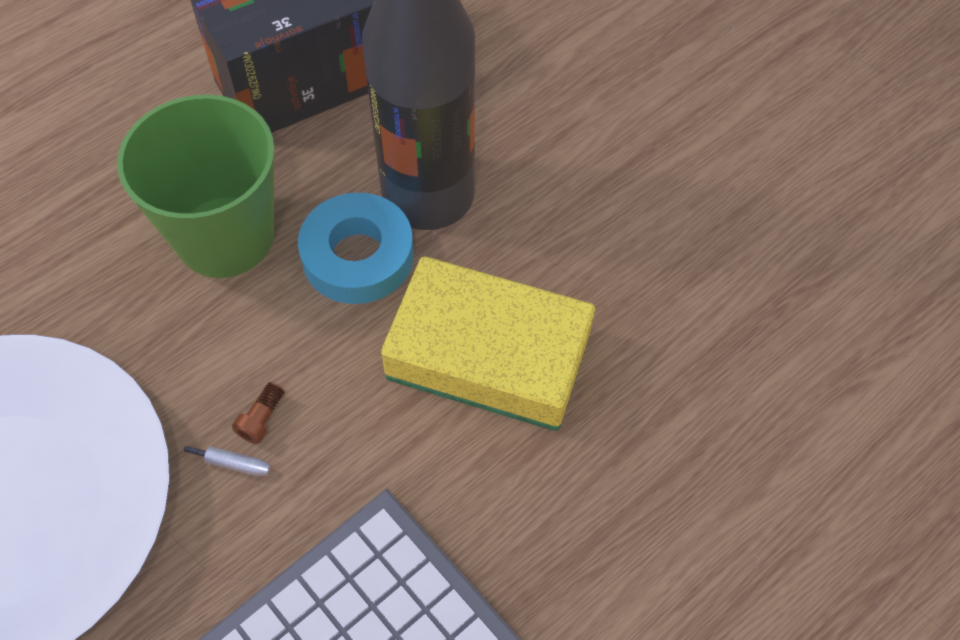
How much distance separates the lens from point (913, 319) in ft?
2.13

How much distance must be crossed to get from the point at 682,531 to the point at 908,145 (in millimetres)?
316

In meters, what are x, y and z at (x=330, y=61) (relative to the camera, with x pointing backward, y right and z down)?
(-0.689, -0.095, -0.165)

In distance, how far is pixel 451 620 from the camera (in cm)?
54.2

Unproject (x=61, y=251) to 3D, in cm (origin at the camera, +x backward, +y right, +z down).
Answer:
(-66.9, -25.9, -4.2)

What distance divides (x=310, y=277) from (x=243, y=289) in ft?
0.14

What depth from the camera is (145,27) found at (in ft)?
2.50

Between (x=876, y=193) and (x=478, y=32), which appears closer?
(x=876, y=193)

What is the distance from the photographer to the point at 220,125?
63.8 cm

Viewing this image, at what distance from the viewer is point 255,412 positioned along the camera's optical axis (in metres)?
0.60

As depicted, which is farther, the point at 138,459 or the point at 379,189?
the point at 379,189

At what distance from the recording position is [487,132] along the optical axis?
717 mm

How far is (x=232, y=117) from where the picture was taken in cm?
63.0

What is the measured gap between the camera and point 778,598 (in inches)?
22.25

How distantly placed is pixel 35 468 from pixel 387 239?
0.776 ft

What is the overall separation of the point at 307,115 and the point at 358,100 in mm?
37

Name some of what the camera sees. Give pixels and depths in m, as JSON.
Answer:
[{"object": "cup", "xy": [203, 176], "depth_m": 0.667}, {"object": "sponge", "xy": [488, 342], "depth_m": 0.600}]

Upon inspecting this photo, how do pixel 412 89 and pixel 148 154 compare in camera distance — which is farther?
pixel 148 154
